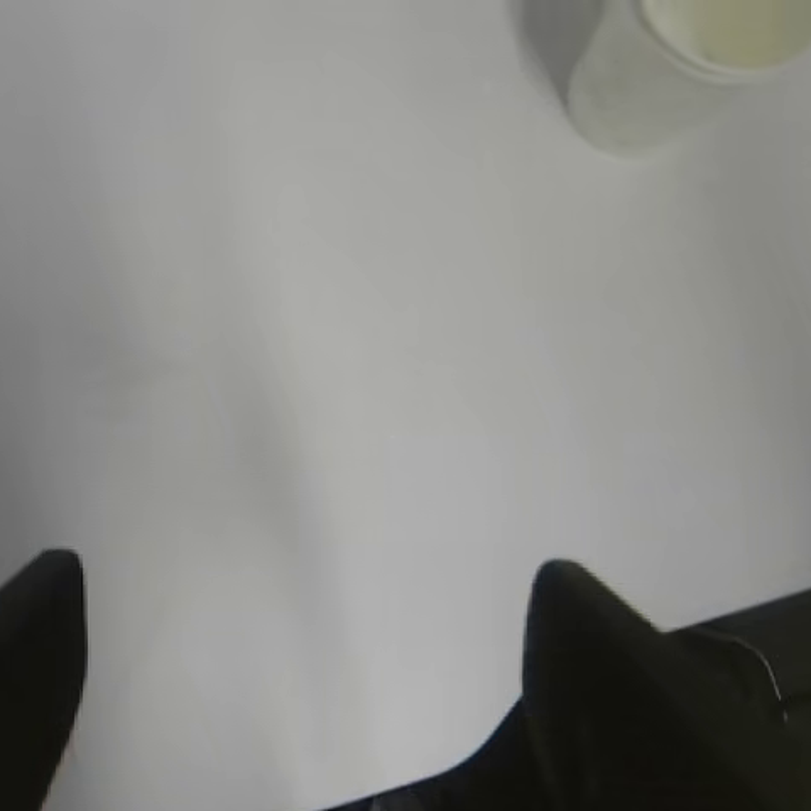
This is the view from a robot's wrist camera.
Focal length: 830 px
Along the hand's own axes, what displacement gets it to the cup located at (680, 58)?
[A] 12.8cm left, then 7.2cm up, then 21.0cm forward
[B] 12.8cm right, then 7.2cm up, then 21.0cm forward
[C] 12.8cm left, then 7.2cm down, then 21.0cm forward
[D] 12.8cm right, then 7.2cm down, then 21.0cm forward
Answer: B
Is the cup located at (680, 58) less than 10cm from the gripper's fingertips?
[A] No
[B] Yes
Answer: A
